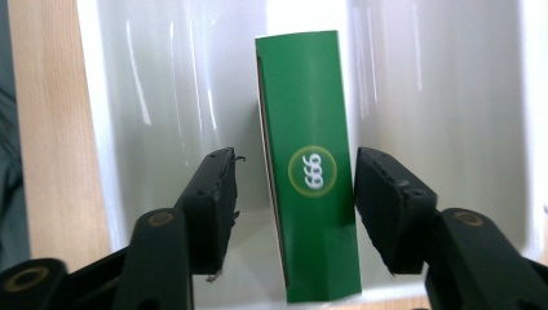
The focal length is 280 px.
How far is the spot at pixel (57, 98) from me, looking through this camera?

~227 millimetres

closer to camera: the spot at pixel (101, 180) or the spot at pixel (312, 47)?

the spot at pixel (312, 47)

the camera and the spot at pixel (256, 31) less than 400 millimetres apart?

yes

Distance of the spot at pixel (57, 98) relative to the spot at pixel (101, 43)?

~58 millimetres

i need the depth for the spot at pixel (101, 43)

~225 millimetres

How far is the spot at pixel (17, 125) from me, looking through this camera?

~250 millimetres

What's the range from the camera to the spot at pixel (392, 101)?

~237 millimetres

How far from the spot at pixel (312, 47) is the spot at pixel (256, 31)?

~162 millimetres

